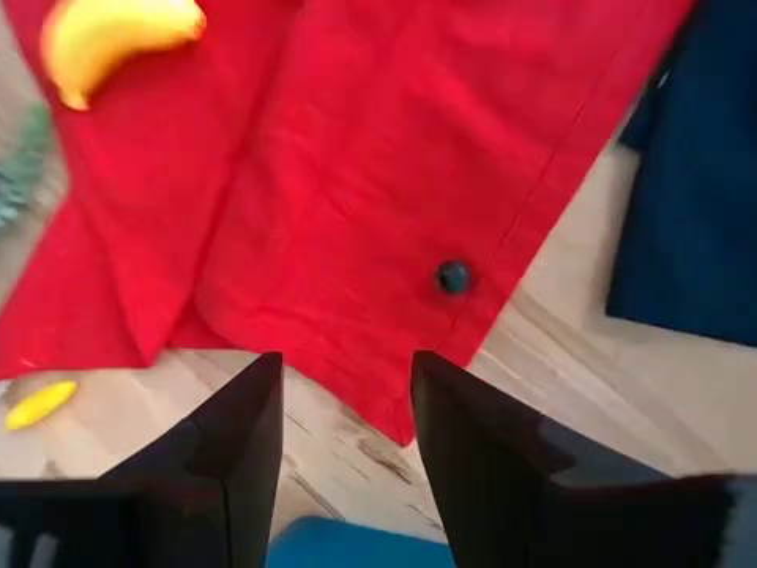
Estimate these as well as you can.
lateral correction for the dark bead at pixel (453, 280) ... right
